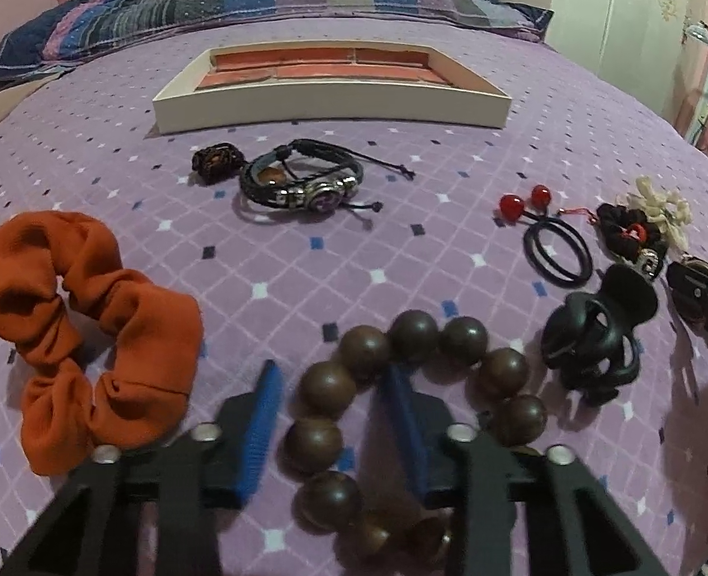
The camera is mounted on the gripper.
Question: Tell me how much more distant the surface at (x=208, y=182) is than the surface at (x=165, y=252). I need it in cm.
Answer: 4.1

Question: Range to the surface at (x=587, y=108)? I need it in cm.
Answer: 43.5

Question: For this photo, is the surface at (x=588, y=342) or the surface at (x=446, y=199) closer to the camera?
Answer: surface at (x=588, y=342)

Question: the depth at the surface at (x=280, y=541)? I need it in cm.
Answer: 8.8

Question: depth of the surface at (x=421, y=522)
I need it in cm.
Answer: 9.0

